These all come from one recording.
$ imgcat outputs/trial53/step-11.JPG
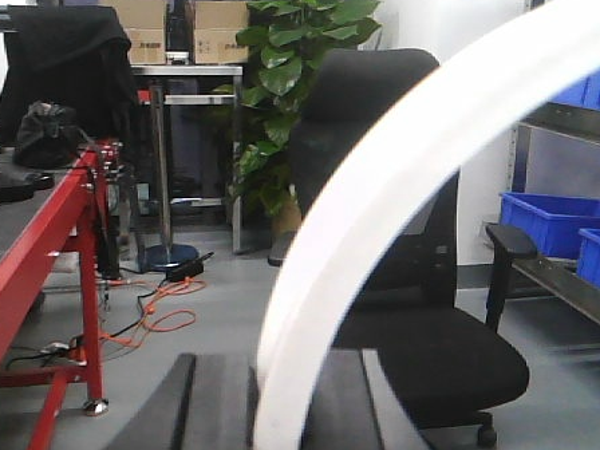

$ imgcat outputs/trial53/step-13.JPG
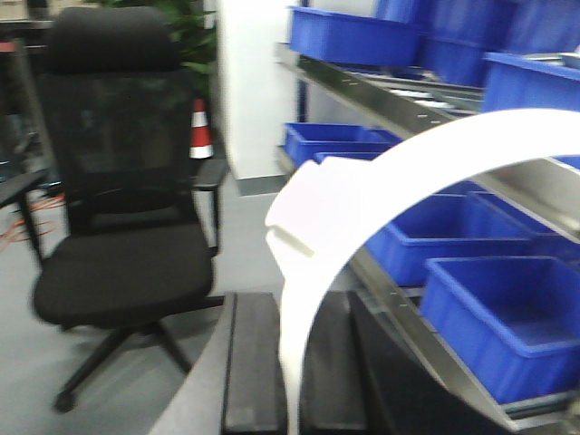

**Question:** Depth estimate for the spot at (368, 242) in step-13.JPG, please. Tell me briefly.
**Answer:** Roughly 57.2 in.

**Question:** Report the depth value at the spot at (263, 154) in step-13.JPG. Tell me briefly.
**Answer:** Approximately 97.7 in.

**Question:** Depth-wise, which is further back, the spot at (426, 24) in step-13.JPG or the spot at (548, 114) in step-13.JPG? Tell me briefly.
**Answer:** My answer is the spot at (426, 24) in step-13.JPG.

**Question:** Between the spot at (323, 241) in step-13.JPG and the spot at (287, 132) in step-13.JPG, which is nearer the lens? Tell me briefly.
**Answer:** The spot at (323, 241) in step-13.JPG, by the look of it.

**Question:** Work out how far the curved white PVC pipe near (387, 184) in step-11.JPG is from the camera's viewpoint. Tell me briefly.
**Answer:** Approximately 3.1 in.

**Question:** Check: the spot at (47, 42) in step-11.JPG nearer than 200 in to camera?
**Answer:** Yes

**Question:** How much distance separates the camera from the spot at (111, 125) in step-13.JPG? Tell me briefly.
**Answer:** That's 54.4 in.

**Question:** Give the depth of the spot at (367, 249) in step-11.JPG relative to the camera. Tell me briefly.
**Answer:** 3.2 in from the camera.

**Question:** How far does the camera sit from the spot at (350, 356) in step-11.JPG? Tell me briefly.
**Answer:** Maybe 4.2 in.

